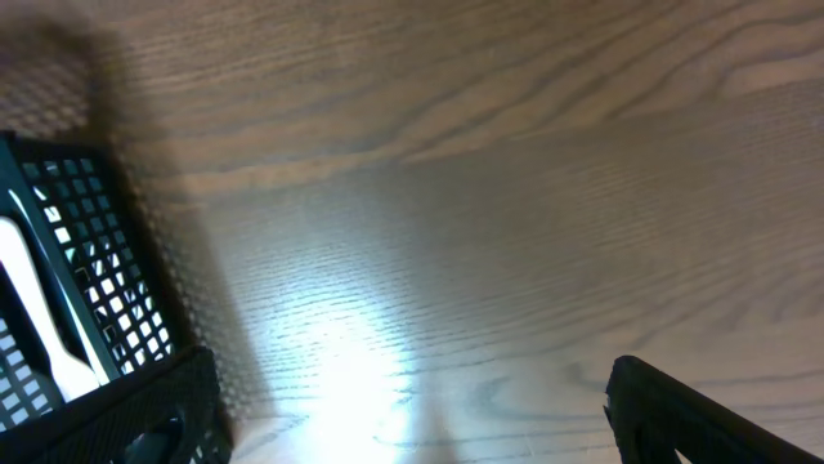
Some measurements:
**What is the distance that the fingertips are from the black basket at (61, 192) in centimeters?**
24.9 centimetres

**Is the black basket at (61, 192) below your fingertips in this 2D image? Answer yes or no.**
no

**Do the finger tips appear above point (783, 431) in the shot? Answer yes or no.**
yes

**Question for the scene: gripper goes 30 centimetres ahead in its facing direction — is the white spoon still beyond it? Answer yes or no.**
no

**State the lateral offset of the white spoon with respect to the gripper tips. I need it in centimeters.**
25.2 centimetres to the left

